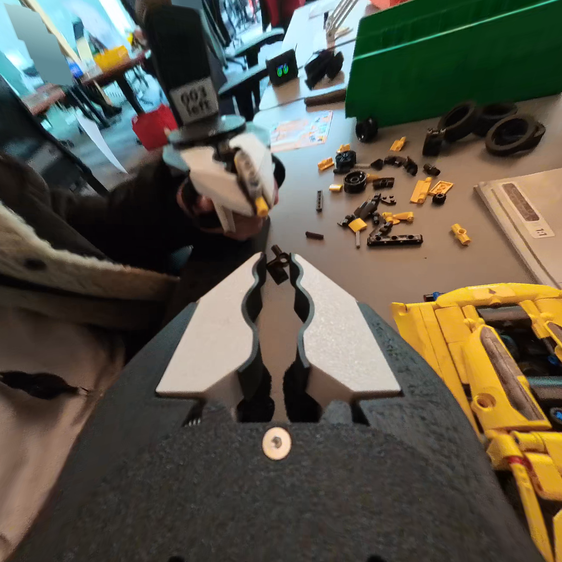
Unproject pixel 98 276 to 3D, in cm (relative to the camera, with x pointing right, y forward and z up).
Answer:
(-19.1, 24.7, 0.5)

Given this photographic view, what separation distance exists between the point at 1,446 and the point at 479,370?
1.182ft

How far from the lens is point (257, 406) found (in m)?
0.206

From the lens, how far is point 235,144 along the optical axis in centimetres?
19.3

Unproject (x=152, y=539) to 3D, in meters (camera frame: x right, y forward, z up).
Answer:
(-0.021, 0.038, -0.042)

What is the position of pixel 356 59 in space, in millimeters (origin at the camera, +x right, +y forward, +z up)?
(103, 322, 302)

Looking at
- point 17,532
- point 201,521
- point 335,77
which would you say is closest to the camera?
point 201,521

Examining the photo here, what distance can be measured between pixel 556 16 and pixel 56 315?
2.063 feet

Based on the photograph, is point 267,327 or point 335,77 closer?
point 267,327

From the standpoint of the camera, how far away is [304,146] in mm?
437

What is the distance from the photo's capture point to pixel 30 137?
1.428m

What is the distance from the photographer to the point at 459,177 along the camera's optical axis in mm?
289

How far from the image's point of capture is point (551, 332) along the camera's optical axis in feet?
0.429

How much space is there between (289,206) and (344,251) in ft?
0.407

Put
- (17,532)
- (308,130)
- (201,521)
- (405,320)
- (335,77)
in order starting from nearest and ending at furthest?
(201,521)
(405,320)
(17,532)
(308,130)
(335,77)

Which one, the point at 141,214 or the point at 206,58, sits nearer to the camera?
the point at 206,58

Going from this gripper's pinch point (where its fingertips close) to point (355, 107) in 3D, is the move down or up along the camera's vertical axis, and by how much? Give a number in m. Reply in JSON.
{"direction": "up", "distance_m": 0.261}

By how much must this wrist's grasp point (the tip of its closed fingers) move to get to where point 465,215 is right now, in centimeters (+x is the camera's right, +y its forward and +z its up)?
(20.0, 10.3, 5.5)

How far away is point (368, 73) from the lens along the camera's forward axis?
1.094ft

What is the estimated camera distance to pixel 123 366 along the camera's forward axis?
288 mm

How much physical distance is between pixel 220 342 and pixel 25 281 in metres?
0.263

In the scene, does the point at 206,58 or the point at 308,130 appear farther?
the point at 308,130

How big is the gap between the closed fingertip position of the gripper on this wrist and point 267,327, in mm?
116

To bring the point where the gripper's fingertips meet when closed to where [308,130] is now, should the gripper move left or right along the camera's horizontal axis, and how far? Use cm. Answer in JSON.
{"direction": "right", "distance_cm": 5.5}

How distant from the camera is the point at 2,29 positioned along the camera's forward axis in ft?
10.163

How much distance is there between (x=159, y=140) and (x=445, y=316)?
10.863 feet

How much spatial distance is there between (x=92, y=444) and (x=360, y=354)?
0.236 ft
